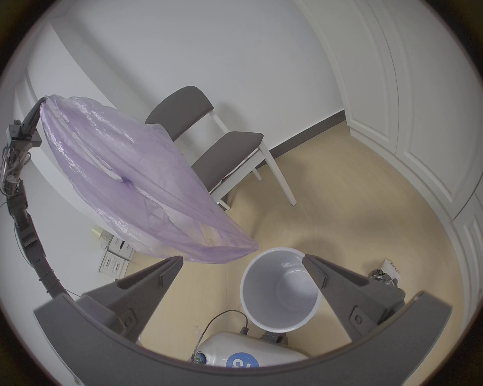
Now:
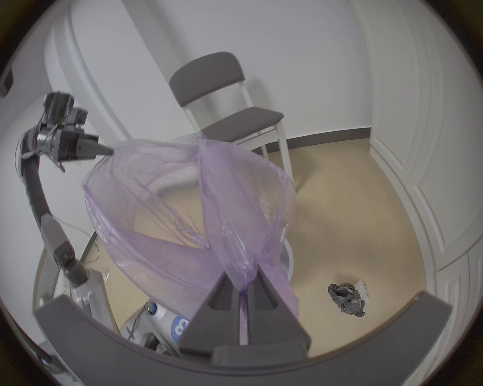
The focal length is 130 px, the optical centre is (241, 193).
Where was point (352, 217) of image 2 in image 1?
[358, 203]
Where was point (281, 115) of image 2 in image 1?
[261, 135]
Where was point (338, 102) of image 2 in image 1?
[306, 99]
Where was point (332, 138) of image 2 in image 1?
[311, 134]
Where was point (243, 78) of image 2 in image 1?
[212, 107]
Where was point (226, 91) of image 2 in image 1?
[199, 123]
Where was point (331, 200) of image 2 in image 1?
[332, 194]
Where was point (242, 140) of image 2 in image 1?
[232, 171]
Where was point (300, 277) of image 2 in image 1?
hidden
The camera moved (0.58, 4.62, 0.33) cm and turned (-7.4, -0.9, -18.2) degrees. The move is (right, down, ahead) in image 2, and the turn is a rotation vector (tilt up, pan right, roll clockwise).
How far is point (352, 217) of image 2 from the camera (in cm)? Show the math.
In image 1: (358, 203)
Lens distortion: too large to triangulate
Depth ~ 46.5 cm
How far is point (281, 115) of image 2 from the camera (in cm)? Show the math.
In image 1: (261, 135)
Lens distortion: too large to triangulate
Depth ~ 39.8 cm
